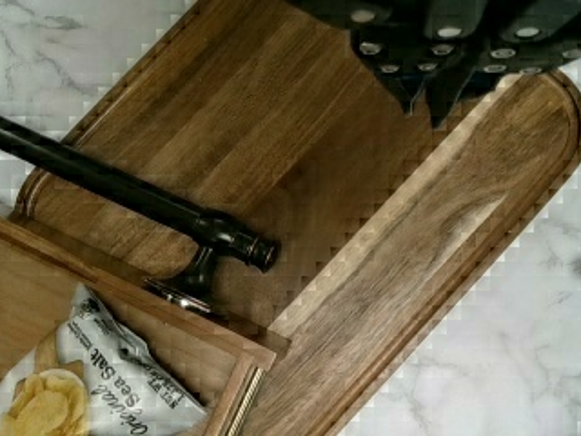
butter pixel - can't see any butter
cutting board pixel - (433, 246)
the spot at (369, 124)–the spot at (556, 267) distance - 18.2 centimeters
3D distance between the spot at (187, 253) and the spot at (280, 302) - 8.2 centimeters
